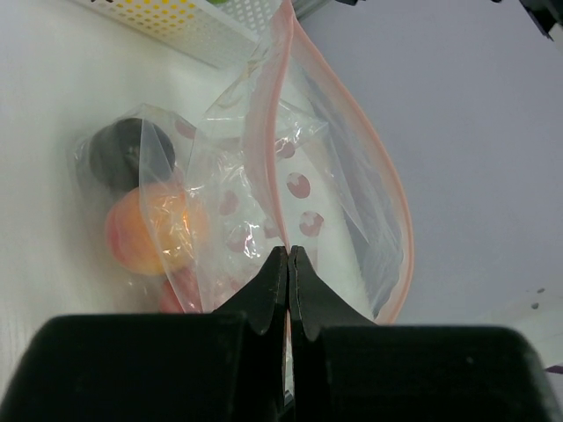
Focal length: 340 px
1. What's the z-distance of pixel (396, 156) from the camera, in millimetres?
692
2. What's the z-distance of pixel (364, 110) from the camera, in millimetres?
728
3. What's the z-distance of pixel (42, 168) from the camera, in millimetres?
267
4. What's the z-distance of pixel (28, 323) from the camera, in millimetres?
231
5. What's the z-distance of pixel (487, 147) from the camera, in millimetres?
605
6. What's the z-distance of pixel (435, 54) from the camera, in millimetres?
655
